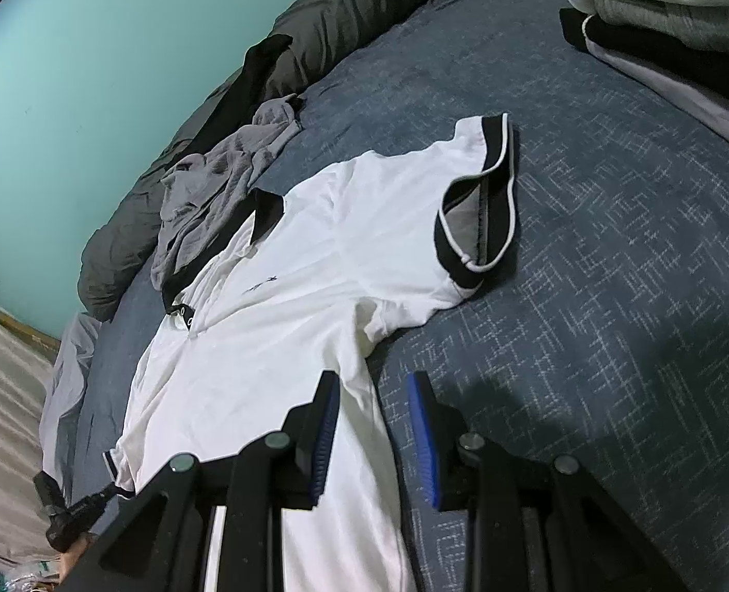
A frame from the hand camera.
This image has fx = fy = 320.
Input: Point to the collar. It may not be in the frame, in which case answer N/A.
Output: (266, 209)
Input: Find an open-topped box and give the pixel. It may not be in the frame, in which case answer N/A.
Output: N/A
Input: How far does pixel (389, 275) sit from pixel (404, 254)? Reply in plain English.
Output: Straight line: 1.7 cm.
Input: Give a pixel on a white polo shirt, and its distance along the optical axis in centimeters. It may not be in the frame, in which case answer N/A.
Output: (281, 318), 26.3 cm
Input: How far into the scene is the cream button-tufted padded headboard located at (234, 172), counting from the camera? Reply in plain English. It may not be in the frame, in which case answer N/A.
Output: N/A
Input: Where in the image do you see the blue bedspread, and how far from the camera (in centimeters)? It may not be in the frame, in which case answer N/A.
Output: (633, 256), 11.2 cm
